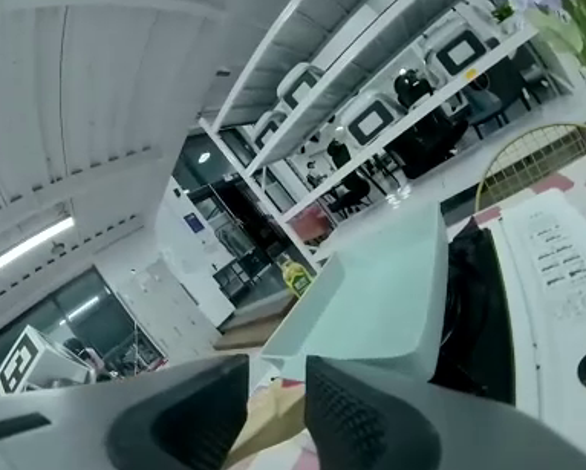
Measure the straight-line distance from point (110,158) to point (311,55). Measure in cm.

About 245.7 cm apart.

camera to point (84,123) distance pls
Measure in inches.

Roughly 62.1 in from the viewpoint.

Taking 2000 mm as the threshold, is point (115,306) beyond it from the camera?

yes

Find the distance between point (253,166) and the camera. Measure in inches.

It's about 61.4 in away.

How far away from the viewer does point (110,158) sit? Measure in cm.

Roughly 224.1 cm.

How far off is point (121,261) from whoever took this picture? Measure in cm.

The camera is 348.9 cm from point (121,261).

